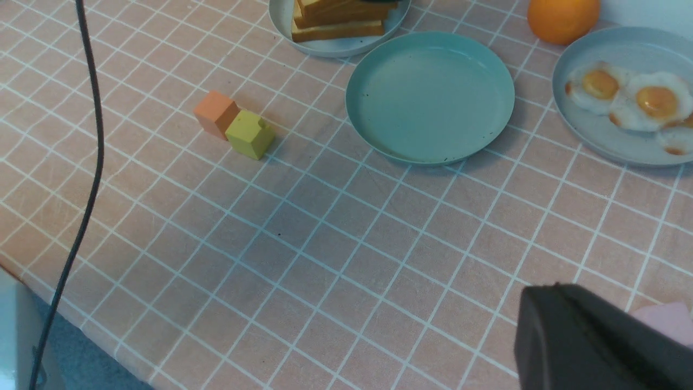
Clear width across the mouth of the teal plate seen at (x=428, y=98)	0.172 meters
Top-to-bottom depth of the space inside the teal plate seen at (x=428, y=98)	0.014 meters
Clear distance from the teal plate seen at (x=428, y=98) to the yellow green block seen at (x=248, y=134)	0.088 meters
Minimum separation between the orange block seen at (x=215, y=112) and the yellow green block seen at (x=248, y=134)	0.012 meters
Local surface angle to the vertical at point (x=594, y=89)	84°
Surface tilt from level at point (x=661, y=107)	8°
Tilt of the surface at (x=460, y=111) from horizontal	1°
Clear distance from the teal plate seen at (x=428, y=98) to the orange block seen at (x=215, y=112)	0.122 meters
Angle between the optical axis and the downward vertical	30°
